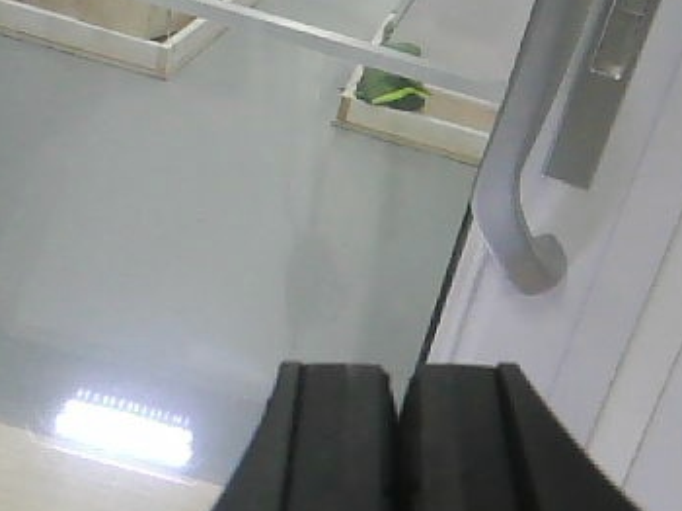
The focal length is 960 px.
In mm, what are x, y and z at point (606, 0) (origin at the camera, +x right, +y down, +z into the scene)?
(128, -123, 453)

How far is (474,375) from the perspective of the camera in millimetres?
109

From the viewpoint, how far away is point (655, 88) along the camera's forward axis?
1.579ft

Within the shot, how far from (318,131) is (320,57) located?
43 millimetres

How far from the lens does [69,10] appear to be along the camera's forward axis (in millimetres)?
519

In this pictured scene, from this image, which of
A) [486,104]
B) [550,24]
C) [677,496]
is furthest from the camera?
[677,496]

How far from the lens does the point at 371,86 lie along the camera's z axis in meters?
0.516

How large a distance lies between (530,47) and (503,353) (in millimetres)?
188

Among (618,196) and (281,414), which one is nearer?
(281,414)

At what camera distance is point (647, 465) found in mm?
585

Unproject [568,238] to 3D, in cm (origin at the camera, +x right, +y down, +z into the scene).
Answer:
(12.1, -0.9, 51.4)

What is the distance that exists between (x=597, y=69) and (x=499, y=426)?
0.398 m

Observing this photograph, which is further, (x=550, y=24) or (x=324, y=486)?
(x=550, y=24)

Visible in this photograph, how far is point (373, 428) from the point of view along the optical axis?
10.0cm

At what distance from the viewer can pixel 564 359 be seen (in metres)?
0.553

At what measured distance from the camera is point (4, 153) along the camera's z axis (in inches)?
22.29

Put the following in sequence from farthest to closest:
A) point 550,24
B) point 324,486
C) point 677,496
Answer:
point 677,496, point 550,24, point 324,486

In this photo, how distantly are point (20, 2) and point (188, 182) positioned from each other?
13.2 centimetres

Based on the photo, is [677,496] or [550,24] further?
[677,496]

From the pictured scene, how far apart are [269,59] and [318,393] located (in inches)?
16.77

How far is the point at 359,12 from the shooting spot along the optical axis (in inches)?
19.54

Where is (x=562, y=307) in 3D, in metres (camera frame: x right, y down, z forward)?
(0.123, 0.029, 0.539)

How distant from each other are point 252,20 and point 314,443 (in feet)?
1.416
